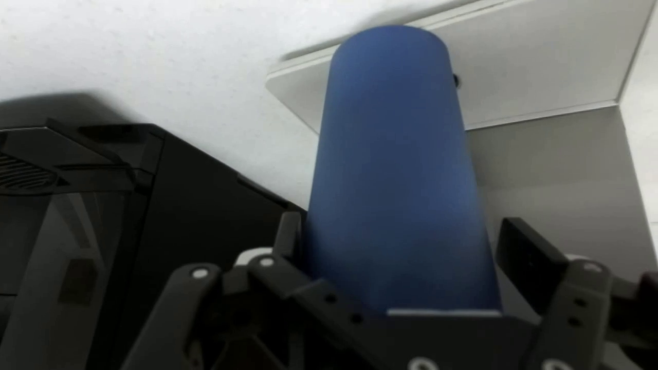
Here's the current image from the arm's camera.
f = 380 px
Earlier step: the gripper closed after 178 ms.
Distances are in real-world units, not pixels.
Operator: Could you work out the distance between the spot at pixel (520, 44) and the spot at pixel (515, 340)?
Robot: That's roughly 140 mm.
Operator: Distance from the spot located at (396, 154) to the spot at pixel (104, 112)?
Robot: Best guess: 256 mm.
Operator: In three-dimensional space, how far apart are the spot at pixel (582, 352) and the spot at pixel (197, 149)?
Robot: 319 mm
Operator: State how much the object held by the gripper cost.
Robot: Can't tell from the photo.
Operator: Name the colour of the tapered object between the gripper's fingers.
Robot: It is blue.
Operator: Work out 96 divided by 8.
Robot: It's 12.
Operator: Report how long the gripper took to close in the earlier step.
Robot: The gripper took 178 ms to close.
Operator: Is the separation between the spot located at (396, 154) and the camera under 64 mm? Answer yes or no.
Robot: No.
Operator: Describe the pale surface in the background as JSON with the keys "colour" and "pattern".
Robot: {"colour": "white", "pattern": "faintly speckled"}
